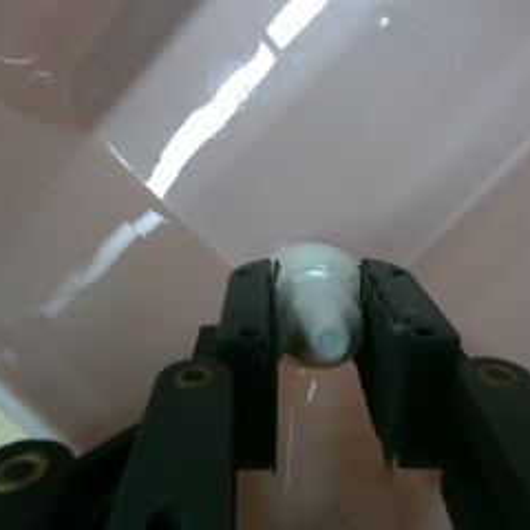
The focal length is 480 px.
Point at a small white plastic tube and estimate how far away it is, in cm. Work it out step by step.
Pixel: (319, 272)
Opposite edges: (280, 308), (357, 303)
Span in the image = √((357 − 280)² + (308 − 303)²) = 77 px
Real span ≈ 1.6 cm
Distance from the camera = focal length × real span ÷ span in the image = 480 × 1.6 ÷ 77 = 10.0 cm
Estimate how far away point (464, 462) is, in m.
0.070
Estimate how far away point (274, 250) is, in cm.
18.6
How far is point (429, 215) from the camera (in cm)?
18.1
